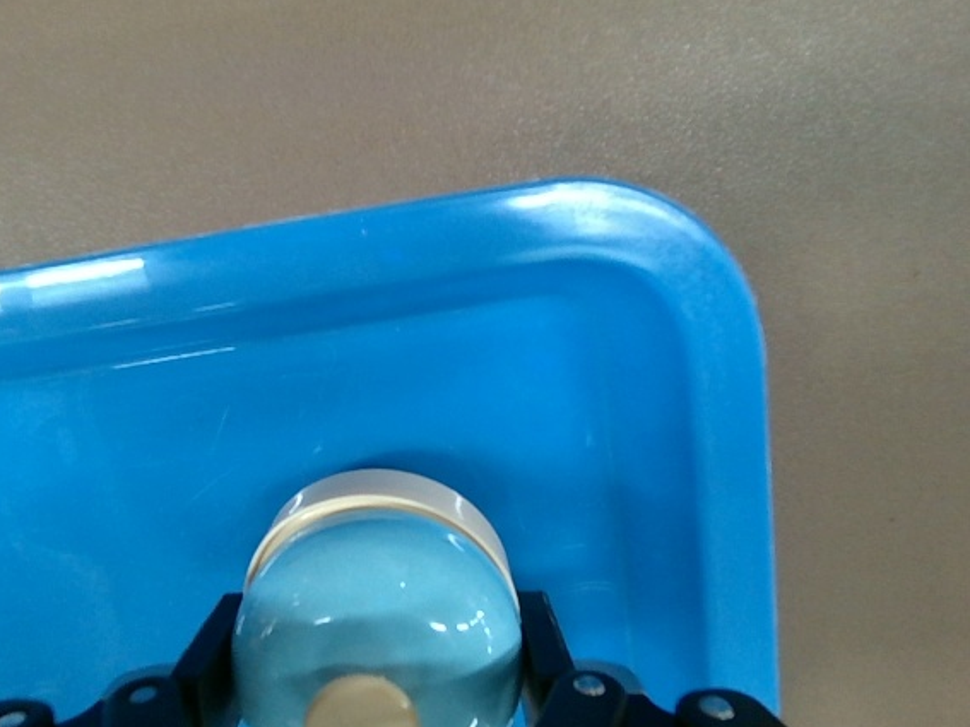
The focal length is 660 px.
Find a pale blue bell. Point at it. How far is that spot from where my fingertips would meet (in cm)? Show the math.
Where the fingertips would meet: at (383, 620), depth: about 16.4 cm
Pale blue bell: at (380, 625), depth: about 11.6 cm
Ahead = object depth - fingertip depth = 11.6 - 16.4 = -4.8 cm
Right of the fingertips: about 0.3 cm
Down from the fingertips: about -1.7 cm
Distance = sqrt(ahead^2 + right^2 + down^2) = sqrt((-4.8)^2 + 0.3^2 + (-1.7)^2) = 5.1 cm
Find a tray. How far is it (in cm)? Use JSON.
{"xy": [628, 413], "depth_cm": 14.8}
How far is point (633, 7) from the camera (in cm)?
13.9
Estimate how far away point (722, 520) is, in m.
0.13
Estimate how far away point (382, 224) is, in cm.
11.7
